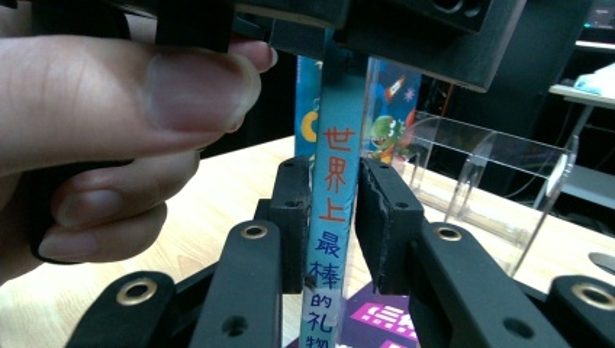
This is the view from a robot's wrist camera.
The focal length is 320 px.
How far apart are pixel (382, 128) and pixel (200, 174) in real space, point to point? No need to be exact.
28 cm
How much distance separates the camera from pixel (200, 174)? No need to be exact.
49 cm
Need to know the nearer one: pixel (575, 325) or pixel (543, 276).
pixel (575, 325)
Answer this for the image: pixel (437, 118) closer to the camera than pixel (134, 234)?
no
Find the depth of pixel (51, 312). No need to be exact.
25 cm
